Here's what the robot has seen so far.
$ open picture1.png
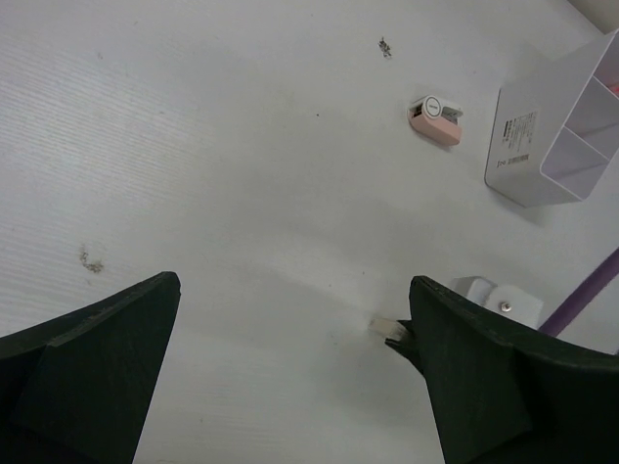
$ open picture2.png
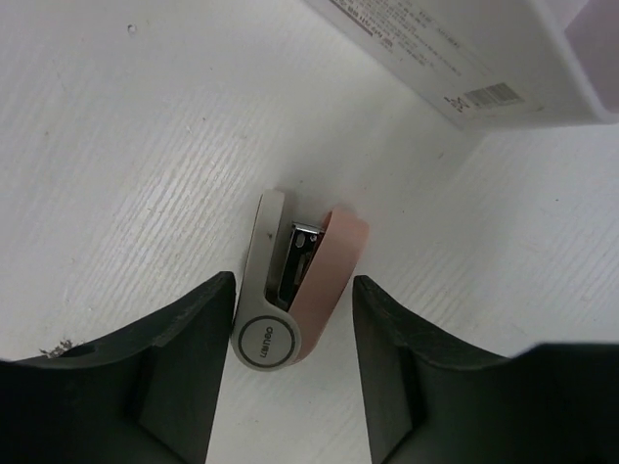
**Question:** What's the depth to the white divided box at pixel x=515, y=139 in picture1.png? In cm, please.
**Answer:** Approximately 44.7cm

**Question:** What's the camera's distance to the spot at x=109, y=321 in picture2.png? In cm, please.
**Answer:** Approximately 16.3cm

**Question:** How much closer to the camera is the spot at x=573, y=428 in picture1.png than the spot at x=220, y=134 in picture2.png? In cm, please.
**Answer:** 8.9cm

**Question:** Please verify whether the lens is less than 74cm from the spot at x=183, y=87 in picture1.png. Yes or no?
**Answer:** Yes

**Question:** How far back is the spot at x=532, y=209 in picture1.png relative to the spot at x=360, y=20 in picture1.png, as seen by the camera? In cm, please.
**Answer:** Approximately 10.2cm

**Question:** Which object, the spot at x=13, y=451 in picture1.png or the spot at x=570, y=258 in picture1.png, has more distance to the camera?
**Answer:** The spot at x=570, y=258 in picture1.png

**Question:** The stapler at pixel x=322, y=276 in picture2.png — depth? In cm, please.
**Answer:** Approximately 13.4cm

